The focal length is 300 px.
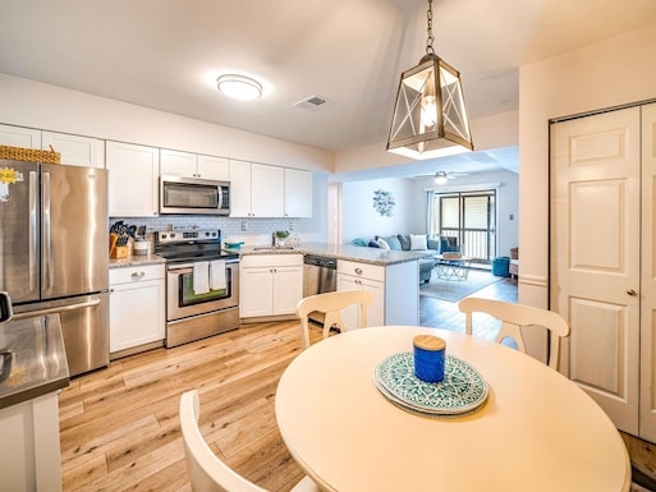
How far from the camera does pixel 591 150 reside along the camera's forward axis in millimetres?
1851

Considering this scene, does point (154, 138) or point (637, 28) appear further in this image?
point (154, 138)

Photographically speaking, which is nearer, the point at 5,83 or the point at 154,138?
the point at 5,83

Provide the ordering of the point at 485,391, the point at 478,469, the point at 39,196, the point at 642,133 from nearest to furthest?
the point at 478,469
the point at 485,391
the point at 642,133
the point at 39,196

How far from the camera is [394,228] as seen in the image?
28.6 ft

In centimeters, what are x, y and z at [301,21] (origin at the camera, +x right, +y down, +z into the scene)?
(-15, -134, 182)

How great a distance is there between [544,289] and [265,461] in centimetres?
210

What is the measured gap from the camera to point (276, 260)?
12.6 ft

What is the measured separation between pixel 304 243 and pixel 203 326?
83.4 inches

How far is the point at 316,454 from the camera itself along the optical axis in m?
0.73

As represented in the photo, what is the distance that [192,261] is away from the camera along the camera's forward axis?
3249 millimetres

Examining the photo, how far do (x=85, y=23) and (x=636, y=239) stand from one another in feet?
11.8

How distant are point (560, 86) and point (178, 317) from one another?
12.4 ft

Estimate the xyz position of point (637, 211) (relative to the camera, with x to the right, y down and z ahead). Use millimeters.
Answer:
(1853, -207, 1697)

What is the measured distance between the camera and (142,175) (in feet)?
10.9

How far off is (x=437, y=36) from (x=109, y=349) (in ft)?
11.7

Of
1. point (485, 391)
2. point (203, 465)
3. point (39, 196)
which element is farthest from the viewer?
point (39, 196)

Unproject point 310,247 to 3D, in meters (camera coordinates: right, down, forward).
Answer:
(-0.24, 0.02, 4.44)

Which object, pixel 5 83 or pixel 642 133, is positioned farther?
pixel 5 83

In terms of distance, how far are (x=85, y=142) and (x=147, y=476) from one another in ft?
9.46

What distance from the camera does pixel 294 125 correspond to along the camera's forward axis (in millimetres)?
3747

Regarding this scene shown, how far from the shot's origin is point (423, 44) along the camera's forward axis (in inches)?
77.1

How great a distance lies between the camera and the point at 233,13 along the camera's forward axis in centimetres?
179
